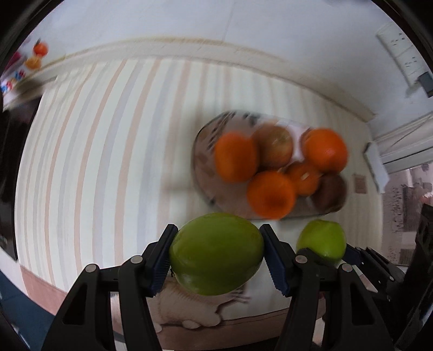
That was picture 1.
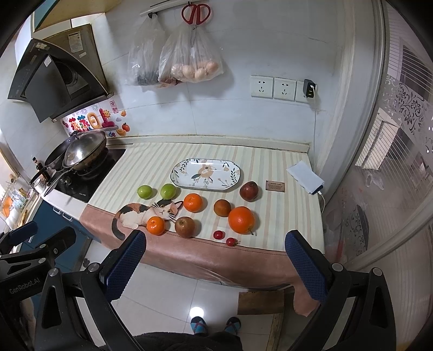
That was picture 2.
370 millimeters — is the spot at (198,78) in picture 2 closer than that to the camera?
no
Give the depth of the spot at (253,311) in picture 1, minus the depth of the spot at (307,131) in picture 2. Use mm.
-444 millimeters
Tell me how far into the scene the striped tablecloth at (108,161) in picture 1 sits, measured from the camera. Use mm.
203 millimeters
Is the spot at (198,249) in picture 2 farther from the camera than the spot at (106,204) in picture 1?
yes
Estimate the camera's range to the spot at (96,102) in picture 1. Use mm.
210 millimeters
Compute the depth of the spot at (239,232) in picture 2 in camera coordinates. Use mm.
480 millimeters
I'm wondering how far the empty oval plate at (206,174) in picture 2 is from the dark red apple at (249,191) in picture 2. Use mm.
210 millimeters
